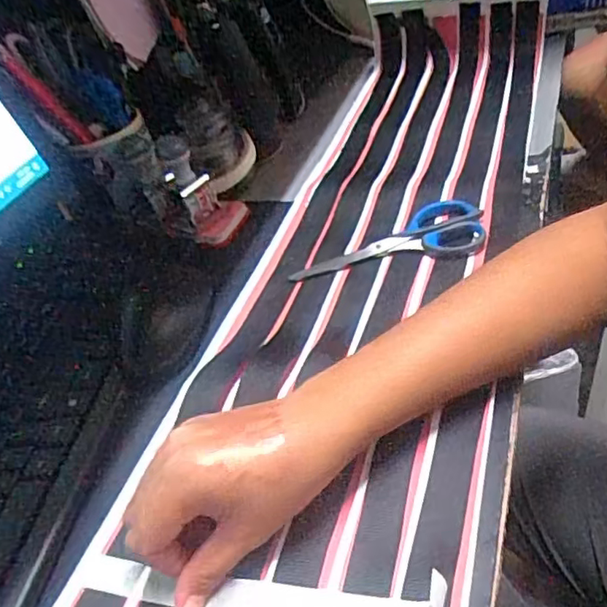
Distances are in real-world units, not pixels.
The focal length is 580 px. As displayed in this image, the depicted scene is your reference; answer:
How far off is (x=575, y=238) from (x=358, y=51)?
0.561 m

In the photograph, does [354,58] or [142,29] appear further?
[354,58]

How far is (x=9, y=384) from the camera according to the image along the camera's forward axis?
1.397ft

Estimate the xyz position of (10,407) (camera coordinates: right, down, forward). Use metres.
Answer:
(-0.185, 0.072, 0.414)

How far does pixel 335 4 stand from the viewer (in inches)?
33.23

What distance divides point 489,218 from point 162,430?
0.996ft

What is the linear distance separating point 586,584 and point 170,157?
51.8 cm

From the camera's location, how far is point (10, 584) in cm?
33.4

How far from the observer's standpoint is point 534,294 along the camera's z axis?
32.9 cm

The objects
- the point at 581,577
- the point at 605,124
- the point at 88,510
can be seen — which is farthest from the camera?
the point at 605,124

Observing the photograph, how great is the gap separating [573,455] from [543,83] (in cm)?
47.2

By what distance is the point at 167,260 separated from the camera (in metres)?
0.528

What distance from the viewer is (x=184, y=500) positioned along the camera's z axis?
27.8 cm

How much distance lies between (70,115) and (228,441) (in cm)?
37.1

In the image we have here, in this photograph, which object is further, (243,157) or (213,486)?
(243,157)

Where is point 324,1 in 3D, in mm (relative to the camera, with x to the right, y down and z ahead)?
(40, -402, 839)

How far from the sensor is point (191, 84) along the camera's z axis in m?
0.600

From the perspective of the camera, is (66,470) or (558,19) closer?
(66,470)

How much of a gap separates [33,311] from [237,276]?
5.97 inches

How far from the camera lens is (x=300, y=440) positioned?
29.3 centimetres

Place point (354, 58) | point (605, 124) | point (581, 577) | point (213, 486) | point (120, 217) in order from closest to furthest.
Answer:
point (213, 486), point (581, 577), point (120, 217), point (605, 124), point (354, 58)

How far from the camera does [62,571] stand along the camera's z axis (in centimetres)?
34.1

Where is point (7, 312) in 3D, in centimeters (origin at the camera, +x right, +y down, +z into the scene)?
(-20.0, 1.1, 45.3)
